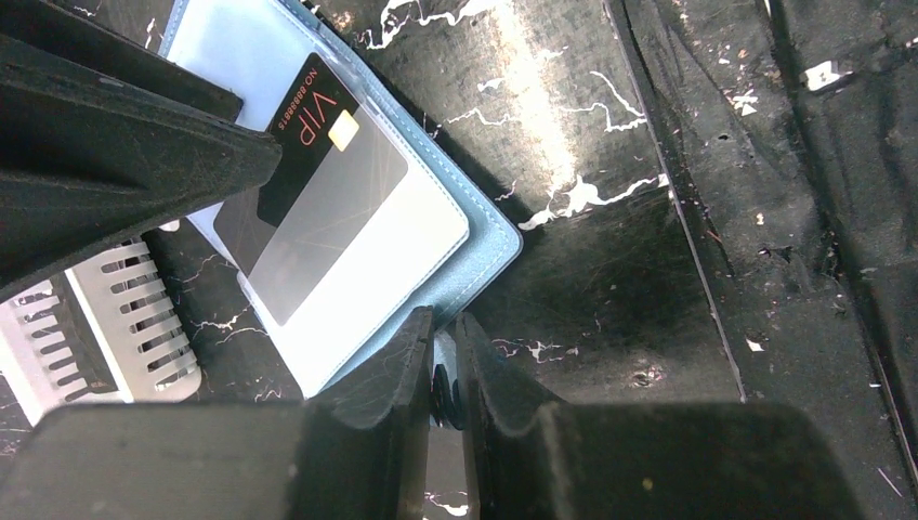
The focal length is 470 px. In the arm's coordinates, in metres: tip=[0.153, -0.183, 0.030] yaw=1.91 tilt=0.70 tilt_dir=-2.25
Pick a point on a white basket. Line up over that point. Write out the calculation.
White basket: pixel (116, 284)
Spot straight below the gripper: (443, 319)
Offset right in the picture ≈ -0.155 m
Offset up in the picture ≈ -0.008 m (as if seen from straight overhead; perspective puts the point's pixel above the landing spot)
Picture right, in the arm's axes = (cos(yaw), sin(yaw)) = (cos(1.91), sin(1.91)) = (-0.333, 0.943)
Picture up, in the arm's axes = (-sin(yaw), cos(yaw)) = (-0.943, -0.333)
Move = offset right * picture right + offset up * picture up = -0.155 * (-0.333, 0.943) + (-0.008) * (-0.943, -0.333) = (0.059, -0.144) m
Goal = tip + move = (0.153, -0.183) + (0.059, -0.144) = (0.212, -0.327) m
Distance to move = sqrt(0.059^2 + (-0.144)^2) = 0.156 m
Lined up before moving (within 0.02 m)? 0.156 >= 0.02, so no
